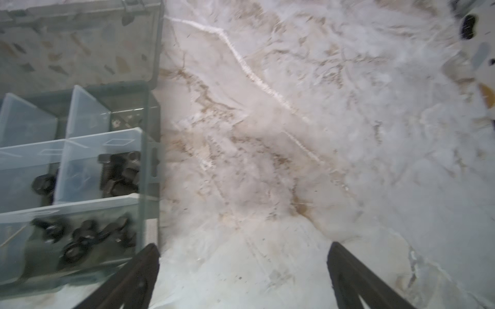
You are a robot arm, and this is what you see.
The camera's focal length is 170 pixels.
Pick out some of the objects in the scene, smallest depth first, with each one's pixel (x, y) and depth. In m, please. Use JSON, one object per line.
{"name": "black bolt", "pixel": [73, 252], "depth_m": 0.193}
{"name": "black bolt", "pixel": [55, 231], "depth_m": 0.201}
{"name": "black bolt", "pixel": [112, 228], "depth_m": 0.203}
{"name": "black bolt", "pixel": [120, 188], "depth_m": 0.206}
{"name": "black bolt", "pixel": [43, 185], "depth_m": 0.219}

